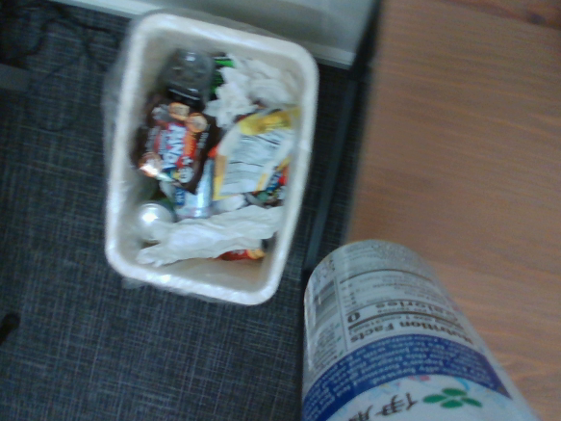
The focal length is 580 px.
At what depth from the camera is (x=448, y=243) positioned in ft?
1.072

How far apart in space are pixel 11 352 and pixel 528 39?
1194mm

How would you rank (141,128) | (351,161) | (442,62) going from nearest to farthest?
(442,62) → (141,128) → (351,161)

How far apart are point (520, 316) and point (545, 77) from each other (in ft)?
0.429

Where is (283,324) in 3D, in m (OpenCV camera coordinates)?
(0.006, 0.228, 1.174)

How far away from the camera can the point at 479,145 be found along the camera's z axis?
0.316 metres

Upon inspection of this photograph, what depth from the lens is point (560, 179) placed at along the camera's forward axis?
0.317 m

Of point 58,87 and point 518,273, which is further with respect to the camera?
point 58,87

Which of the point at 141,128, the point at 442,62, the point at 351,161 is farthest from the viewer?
the point at 351,161

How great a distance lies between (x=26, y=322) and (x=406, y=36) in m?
1.109

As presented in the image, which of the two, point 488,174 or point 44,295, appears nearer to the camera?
point 488,174

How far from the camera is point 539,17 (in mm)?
306

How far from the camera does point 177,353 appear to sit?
1188 mm

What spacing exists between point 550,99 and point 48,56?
3.341 feet

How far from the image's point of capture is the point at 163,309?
1.173m

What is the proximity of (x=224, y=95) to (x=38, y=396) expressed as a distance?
0.834 m

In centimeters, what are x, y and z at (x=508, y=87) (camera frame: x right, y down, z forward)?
(12.0, -6.5, 31.0)

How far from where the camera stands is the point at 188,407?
121.1cm

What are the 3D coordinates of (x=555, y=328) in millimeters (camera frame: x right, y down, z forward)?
(154, 66, 331)

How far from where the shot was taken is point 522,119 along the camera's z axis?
312mm

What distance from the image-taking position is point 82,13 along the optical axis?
1100mm

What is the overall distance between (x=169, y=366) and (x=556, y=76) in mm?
1036

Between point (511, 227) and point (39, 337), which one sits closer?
point (511, 227)
